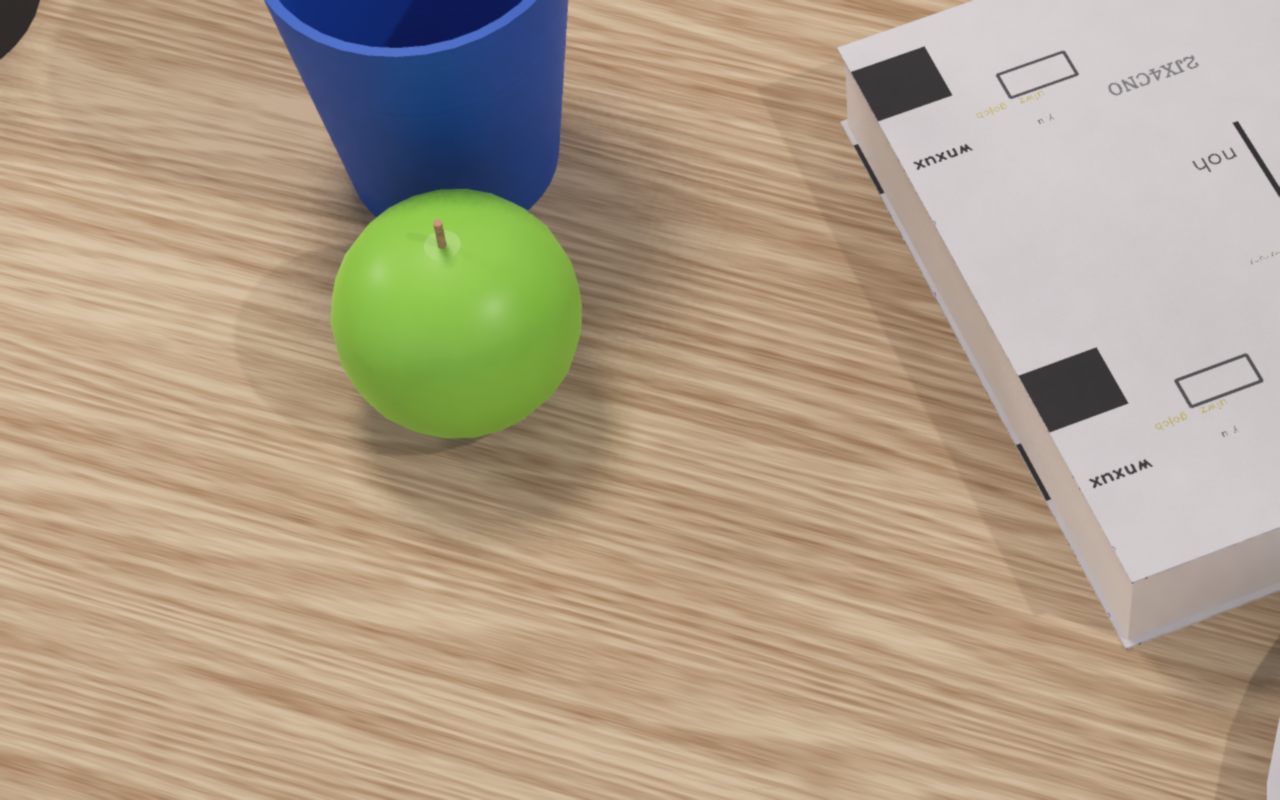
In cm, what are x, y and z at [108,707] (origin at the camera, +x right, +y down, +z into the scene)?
(-14.3, 8.3, 89.9)

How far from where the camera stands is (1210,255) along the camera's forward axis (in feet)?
2.991

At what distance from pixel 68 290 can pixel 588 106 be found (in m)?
0.164

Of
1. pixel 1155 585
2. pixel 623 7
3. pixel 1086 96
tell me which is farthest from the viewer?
pixel 623 7

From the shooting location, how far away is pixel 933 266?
37.36 inches

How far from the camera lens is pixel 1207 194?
3.029ft

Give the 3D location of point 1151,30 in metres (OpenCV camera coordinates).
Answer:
(0.147, -0.106, 0.957)

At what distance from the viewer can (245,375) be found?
3.139ft

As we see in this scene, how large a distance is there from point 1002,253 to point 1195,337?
0.192 feet

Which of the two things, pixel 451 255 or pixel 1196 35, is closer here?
pixel 451 255

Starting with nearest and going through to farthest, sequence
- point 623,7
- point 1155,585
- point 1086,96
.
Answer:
1. point 1155,585
2. point 1086,96
3. point 623,7

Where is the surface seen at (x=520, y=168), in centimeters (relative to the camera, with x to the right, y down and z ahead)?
(-3.4, -6.7, 95.9)

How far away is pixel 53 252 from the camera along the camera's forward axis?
987 mm

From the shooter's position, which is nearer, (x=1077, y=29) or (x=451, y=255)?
(x=451, y=255)

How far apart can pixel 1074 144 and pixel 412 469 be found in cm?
20.7

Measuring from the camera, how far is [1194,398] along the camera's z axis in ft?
2.907

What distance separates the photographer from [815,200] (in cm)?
97.6

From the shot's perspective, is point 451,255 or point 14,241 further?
point 14,241

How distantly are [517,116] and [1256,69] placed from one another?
210mm

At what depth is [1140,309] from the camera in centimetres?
90.3

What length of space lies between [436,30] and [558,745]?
0.770ft

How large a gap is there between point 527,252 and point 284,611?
11.9cm

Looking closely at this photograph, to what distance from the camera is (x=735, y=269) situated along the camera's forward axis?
96.5cm
